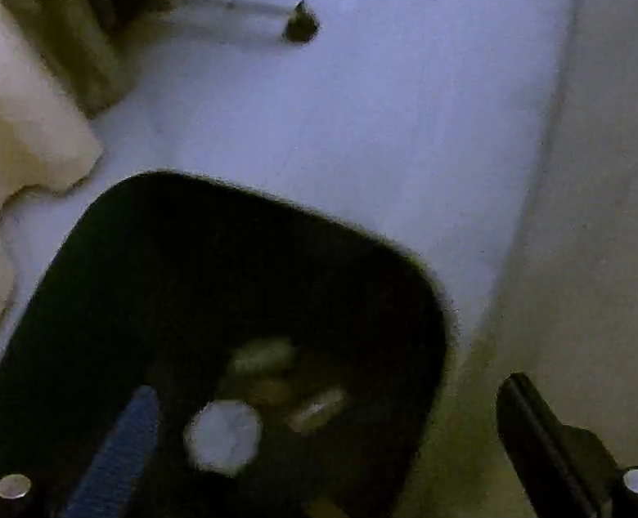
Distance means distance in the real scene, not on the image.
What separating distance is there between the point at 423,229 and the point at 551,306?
326 mm

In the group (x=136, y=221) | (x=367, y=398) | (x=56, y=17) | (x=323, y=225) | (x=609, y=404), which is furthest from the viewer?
(x=56, y=17)

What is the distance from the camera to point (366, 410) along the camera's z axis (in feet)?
1.463

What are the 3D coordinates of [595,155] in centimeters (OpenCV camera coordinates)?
(16.0, -5.9, 25.5)

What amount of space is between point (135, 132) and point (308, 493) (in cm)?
53.0

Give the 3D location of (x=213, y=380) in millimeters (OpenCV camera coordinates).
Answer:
(-103, 119, 474)

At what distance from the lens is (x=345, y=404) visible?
17.80 inches

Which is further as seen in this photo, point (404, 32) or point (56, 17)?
point (404, 32)

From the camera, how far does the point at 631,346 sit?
0.442 feet

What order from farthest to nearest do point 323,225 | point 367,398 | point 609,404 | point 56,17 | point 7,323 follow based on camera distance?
point 7,323 → point 56,17 → point 367,398 → point 323,225 → point 609,404

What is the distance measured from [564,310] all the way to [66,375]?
28.6 centimetres

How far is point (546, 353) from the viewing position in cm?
20.3

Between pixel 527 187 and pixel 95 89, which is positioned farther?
pixel 95 89

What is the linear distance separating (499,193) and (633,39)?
1.025 ft

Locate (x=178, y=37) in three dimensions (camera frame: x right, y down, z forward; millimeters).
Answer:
(-230, -361, 740)

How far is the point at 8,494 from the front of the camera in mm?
66

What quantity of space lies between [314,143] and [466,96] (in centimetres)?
21.1

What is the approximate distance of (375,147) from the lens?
0.603 m

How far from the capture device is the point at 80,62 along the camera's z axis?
0.595 metres

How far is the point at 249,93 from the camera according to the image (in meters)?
0.666

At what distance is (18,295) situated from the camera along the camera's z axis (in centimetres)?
59.4
